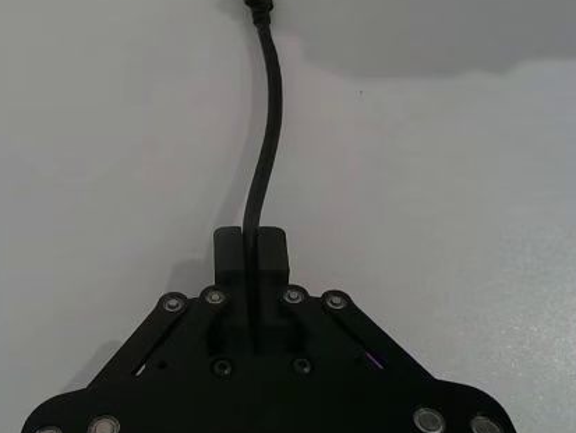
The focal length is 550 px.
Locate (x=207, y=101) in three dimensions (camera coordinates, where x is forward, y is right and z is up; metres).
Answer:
(0.218, -0.033, 0.046)

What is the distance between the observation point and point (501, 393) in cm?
17.8

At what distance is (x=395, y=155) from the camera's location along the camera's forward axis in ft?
0.682

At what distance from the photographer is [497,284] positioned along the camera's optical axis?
0.191 m

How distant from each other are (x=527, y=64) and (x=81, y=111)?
7.03 inches

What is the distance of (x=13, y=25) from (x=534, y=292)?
0.755ft

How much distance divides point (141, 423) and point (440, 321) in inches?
4.45

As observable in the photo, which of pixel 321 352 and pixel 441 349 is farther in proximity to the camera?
pixel 441 349

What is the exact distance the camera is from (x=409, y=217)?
0.199 meters

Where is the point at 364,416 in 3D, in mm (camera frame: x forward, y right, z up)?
(111, 15, -40)

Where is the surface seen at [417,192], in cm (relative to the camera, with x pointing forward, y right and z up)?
(20.2, 4.6, 0.9)

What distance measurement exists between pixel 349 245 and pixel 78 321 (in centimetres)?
10.0

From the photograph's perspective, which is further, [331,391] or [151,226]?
[151,226]

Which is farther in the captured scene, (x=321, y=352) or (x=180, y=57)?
(x=180, y=57)

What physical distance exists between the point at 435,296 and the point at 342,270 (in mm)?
32

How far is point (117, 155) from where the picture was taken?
20.9 centimetres

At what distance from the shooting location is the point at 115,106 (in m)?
0.216

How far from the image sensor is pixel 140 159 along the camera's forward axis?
20.9 centimetres

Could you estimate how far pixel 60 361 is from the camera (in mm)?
184

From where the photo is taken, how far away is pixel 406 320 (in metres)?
0.187

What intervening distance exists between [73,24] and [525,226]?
0.649 ft
